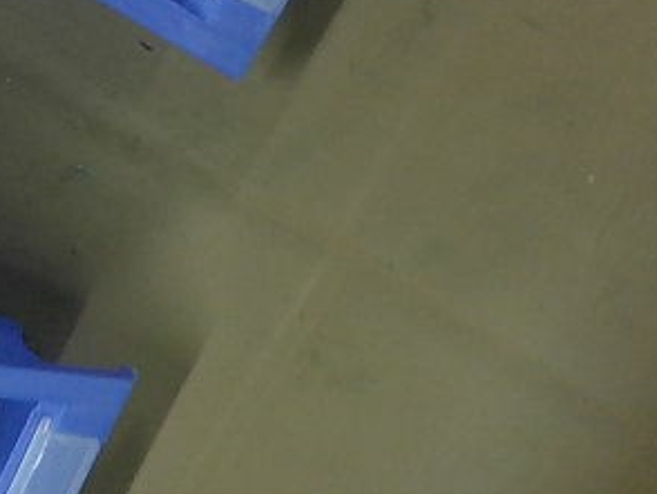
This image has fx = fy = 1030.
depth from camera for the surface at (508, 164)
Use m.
0.455 m.
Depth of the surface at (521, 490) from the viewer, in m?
The surface at (521, 490) sits about 0.488 m away.
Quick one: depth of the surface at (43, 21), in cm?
Around 42.0 cm.
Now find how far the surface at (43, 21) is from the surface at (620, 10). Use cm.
About 24.0 cm apart.
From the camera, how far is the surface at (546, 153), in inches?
17.9 in, roughly.
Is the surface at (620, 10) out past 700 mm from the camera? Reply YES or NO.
NO
